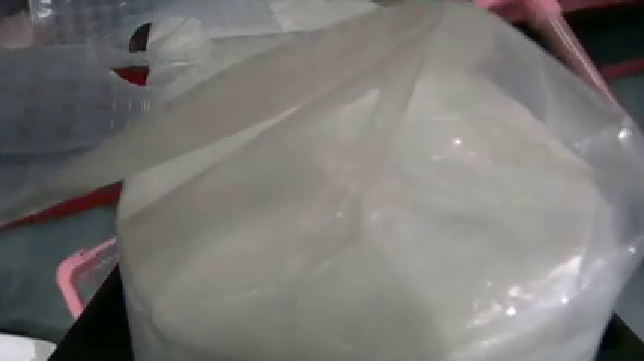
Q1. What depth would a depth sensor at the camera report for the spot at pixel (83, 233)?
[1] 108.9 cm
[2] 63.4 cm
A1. [1] 108.9 cm

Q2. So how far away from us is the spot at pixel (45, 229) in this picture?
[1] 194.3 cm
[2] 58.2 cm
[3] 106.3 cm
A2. [3] 106.3 cm

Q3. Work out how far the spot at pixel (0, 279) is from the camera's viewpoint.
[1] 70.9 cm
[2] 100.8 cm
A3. [2] 100.8 cm

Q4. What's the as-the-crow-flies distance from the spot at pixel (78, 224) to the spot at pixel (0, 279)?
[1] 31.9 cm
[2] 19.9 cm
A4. [2] 19.9 cm

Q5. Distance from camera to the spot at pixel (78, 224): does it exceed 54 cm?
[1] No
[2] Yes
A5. [2] Yes

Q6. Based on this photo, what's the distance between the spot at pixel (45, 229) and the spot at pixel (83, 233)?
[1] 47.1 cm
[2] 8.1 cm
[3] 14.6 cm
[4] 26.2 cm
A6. [2] 8.1 cm

